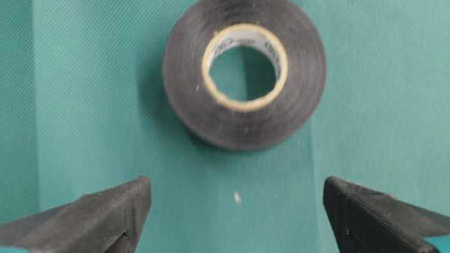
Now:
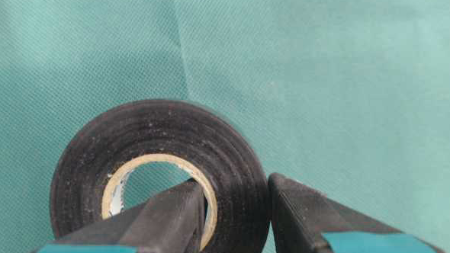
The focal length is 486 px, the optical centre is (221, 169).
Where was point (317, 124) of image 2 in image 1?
[419, 26]
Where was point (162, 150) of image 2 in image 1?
moved
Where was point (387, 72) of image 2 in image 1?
out of view
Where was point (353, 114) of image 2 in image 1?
out of view
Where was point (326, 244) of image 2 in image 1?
on the gripper
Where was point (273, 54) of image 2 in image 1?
out of view
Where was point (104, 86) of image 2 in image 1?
out of view
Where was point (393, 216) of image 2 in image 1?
out of view
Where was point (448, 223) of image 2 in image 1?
out of view
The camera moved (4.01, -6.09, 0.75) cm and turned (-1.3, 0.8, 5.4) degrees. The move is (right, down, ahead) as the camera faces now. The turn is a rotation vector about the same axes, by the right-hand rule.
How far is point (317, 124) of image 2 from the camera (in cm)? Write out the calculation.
In image 1: (419, 26)
Lens distortion: small
Without the rotation = (419, 26) rotated by (1.3, -0.8, -5.4) degrees = (398, -3)
Shift in y = -3 - 124 = -127 px
Pixels from centre = -3 - 169 = -172 px
Depth = (focal length · move down - pixels from centre · move ahead) / shift = (486 · (-6.09) - (-172) · 0.75) / (-127) = (-2959.74 - (-129)) / (-127) = -2830.74 / (-127) = 22.3 cm
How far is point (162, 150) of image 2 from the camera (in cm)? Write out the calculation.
In image 1: it moved, so can't triangulate
Depth by eye ≈ 14.4 cm
